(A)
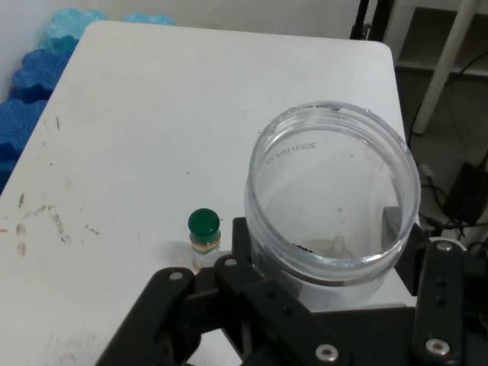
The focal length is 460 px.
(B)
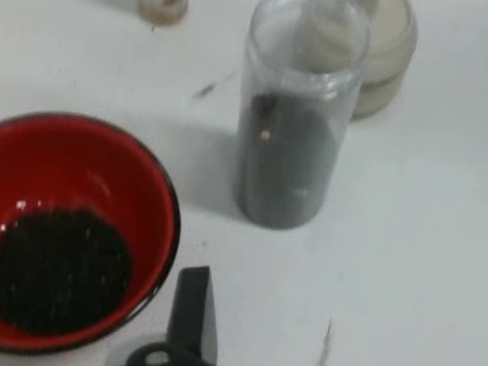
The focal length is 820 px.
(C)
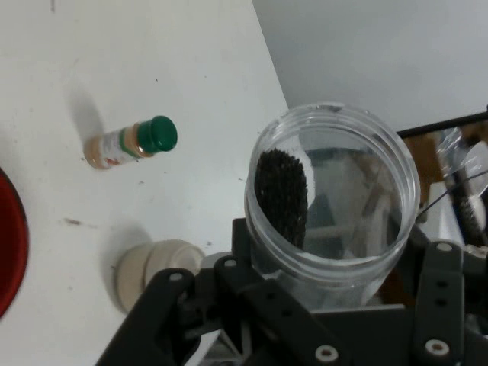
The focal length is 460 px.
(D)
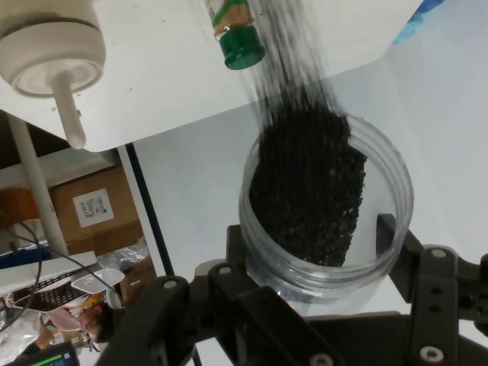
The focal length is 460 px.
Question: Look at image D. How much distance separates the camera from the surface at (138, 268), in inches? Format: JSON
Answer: {"value_in": 70.6}

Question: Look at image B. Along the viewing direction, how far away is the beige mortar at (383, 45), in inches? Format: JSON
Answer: {"value_in": 21.1}

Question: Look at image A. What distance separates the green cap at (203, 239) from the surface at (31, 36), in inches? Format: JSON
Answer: {"value_in": 27.7}

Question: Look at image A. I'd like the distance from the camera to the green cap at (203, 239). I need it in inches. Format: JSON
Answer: {"value_in": 20.6}

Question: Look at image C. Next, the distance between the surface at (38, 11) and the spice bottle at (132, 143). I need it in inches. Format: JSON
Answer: {"value_in": 6.7}

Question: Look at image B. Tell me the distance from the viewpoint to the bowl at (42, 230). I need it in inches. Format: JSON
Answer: {"value_in": 21.1}

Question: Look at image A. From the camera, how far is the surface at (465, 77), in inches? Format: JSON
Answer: {"value_in": 65.6}

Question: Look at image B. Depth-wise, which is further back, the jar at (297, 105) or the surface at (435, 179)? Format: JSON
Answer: {"value": "surface at (435, 179)"}

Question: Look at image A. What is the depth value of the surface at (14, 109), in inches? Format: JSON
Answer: {"value_in": 33.0}

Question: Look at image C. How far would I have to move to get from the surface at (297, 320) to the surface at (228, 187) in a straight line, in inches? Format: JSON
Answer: {"value_in": 24.0}

